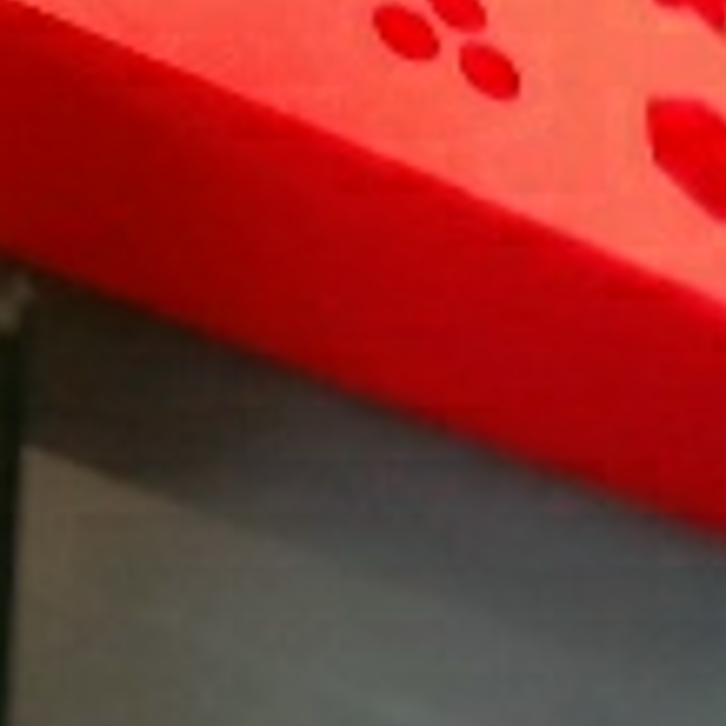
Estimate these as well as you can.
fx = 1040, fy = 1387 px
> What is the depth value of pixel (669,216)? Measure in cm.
22.4 centimetres
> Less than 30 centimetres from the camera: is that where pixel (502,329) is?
yes
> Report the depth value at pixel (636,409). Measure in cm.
23.0 centimetres
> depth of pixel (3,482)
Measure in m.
0.145 metres
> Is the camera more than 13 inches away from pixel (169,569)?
no
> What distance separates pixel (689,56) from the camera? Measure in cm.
26.9 centimetres
